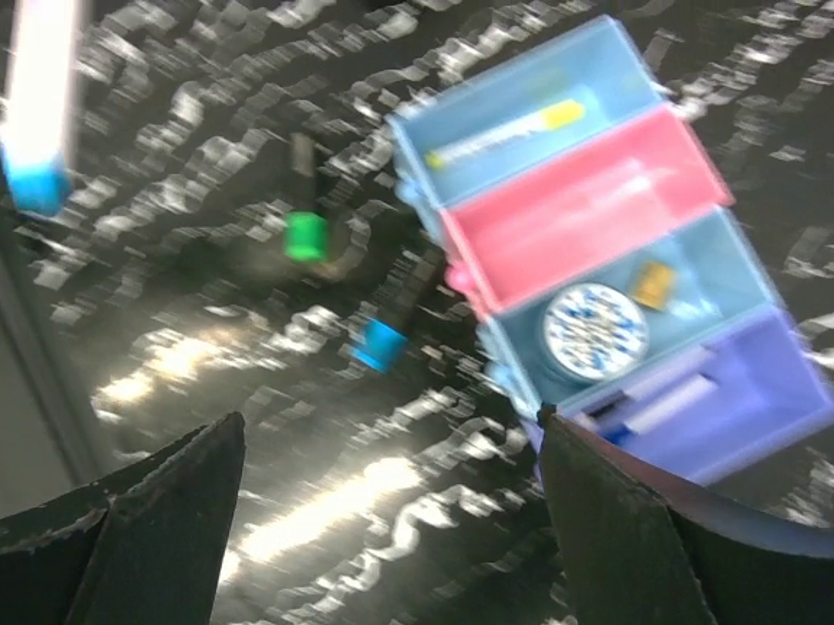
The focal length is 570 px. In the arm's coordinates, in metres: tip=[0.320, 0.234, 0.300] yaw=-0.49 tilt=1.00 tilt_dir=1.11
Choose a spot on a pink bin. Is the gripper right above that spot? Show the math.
Pink bin: pixel (607, 199)
Spot straight below the gripper: (405, 426)
Offset right in the picture ≈ 0.156 m
Offset up in the picture ≈ 0.173 m
Picture right, in the arm's axes = (cos(yaw), sin(yaw)) = (cos(-0.49), sin(-0.49)) = (0.882, -0.471)
Picture up, in the arm's axes = (-sin(yaw), cos(yaw)) = (0.471, 0.882)
Move = offset right · picture right + offset up · picture up = 0.156 · (0.882, -0.471) + 0.173 · (0.471, 0.882) = (0.219, 0.079) m
Goal = tip + move = (0.320, 0.234) + (0.219, 0.079) = (0.539, 0.313) m
Distance to move = √(0.219² + 0.079²) = 0.233 m
Lined up (within 0.02 m)? 0.233 ≥ 0.02, so no
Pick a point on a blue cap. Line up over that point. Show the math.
Blue cap: pixel (380, 347)
Spot straight below the gripper: (405, 426)
Offset right in the picture ≈ -0.018 m
Offset up in the picture ≈ 0.059 m
Picture right, in the arm's axes = (cos(yaw), sin(yaw)) = (cos(-0.49), sin(-0.49)) = (0.882, -0.471)
Picture up, in the arm's axes = (-sin(yaw), cos(yaw)) = (0.471, 0.882)
Move = offset right · picture right + offset up · picture up = -0.018 · (0.882, -0.471) + 0.059 · (0.471, 0.882) = (0.012, 0.061) m
Goal = tip + move = (0.320, 0.234) + (0.012, 0.061) = (0.332, 0.295) m
Distance to move = √(0.012² + 0.061²) = 0.062 m
Lined up before moving (within 0.02 m)? 0.062 ≥ 0.02, so no
